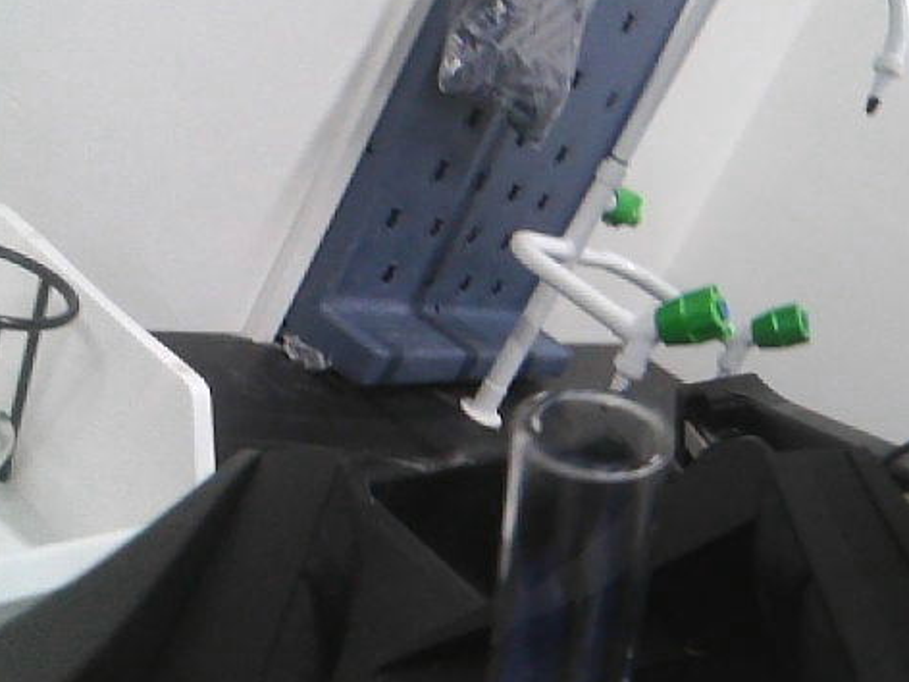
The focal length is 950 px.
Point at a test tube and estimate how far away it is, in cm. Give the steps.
Position in the image: (590, 449)
Endpoints: (499, 579), (643, 593)
Size in the image = √((643 − 499)² + (593 − 579)²) = 145 px
True size ≈ 1.8 cm
Depth = focal length × true size ÷ size in the image = 950 × 1.8 ÷ 145 = 11.8 cm
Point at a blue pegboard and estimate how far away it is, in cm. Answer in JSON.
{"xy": [415, 289], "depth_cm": 93.9}
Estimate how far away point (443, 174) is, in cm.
88.1
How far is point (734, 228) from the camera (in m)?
1.453
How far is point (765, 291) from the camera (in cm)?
143.0
